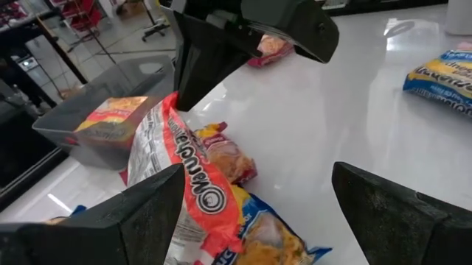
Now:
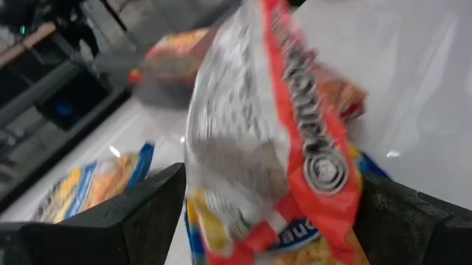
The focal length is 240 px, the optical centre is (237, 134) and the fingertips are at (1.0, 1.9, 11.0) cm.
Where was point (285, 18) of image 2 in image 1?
[176, 119]
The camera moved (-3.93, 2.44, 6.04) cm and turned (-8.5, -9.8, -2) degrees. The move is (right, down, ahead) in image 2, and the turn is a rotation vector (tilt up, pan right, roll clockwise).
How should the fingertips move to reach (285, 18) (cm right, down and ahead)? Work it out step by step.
Match in image 1: (176, 119)
Lens distortion: small
Corrected for the turn = (176, 119) rotated by (8.5, 9.8, 2) degrees = (219, 82)
Shift in x = 219 - 285 = -66 px
Pixels from centre = 219 - 237 = -18 px
Depth = (focal length × move right - pixels from centre × move ahead) / shift = (240 × (-3.93) - (-18) × 6.04) / (-66) = (-943.2 - (-108.72)) / (-66) = -834.48 / (-66) = 12.6 cm
Right of the camera = (x - centre x) × depth / focal length = (285 - 237) × 12.6 / 240 = 2.5 cm
Down from the camera = (y - centre y) × depth / focal length = (18 - 134) × 12.6 / 240 = -6.1 cm
From the fingertips = (right, down, depth) - fingertips = (2.5, -6.1, 12.6) - (1.0, 1.9, 11.0) = (1.5, -8.0, 1.6) cm
Between the fingers? no
